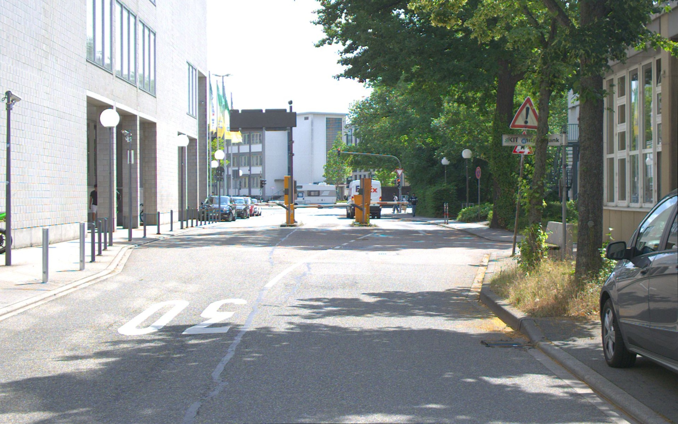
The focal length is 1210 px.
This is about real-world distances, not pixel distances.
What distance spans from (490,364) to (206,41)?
204ft

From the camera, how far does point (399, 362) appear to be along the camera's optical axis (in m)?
11.2

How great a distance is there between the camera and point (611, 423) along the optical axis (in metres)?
8.33

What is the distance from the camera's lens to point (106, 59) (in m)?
42.3

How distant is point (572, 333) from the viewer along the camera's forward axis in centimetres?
1284

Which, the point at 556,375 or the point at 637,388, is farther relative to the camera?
the point at 556,375

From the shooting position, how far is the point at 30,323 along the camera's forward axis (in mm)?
14791

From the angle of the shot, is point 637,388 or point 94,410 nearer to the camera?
point 94,410

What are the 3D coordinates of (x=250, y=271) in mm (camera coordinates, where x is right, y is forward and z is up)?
(-1626, 22757, -1196)

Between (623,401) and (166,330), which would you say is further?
(166,330)

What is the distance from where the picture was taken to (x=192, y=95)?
65.2 metres

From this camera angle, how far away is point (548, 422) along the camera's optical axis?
8.36m

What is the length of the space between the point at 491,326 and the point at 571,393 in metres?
4.59

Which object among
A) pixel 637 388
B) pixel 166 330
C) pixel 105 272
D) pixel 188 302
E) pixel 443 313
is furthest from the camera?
pixel 105 272

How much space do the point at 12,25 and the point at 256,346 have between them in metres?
20.6

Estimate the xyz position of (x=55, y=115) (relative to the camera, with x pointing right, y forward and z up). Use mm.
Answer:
(-8113, 34875, 2633)

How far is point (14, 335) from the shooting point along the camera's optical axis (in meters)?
13.4

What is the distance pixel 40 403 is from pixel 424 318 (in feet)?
22.9

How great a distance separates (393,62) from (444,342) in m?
30.0

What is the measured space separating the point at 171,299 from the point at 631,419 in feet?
33.0

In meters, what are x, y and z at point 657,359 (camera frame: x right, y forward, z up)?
(2.45, 9.24, -1.15)

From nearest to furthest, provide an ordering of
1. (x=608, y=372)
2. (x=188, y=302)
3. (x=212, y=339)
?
(x=608, y=372) → (x=212, y=339) → (x=188, y=302)

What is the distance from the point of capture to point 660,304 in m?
9.06
